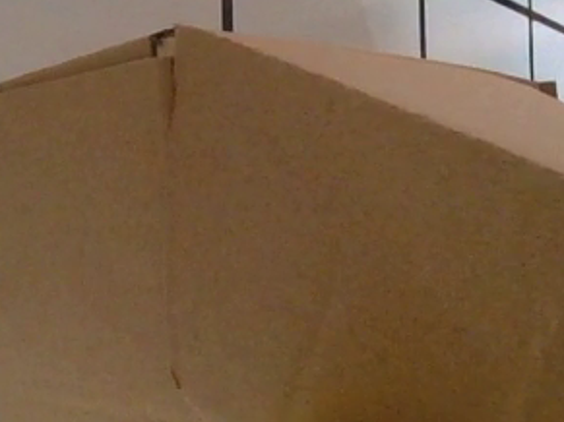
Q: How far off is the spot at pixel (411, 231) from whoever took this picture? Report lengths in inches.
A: ~3.3 in
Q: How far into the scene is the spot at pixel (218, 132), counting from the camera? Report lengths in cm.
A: ~9.6 cm
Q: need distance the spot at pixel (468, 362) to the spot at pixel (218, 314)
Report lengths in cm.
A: ~3.4 cm
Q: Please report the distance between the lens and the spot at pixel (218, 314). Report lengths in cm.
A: ~10.1 cm
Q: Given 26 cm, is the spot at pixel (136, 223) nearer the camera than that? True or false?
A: true
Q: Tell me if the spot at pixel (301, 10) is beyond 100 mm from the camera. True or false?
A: true
